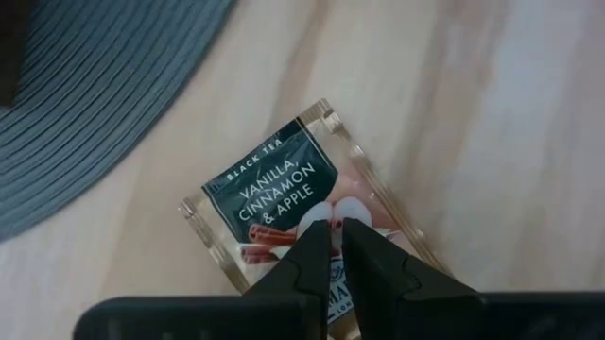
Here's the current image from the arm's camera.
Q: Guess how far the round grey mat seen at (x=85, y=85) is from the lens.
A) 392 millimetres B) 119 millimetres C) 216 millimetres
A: B
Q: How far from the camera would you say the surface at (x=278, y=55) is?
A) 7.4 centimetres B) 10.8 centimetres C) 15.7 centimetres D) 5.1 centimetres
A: B
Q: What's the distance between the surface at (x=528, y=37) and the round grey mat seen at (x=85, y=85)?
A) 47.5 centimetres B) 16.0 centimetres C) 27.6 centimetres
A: B
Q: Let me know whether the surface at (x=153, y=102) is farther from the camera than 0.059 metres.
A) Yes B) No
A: A
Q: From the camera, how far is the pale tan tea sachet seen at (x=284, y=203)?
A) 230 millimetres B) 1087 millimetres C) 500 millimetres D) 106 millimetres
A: D
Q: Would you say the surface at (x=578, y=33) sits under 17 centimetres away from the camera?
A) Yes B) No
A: A
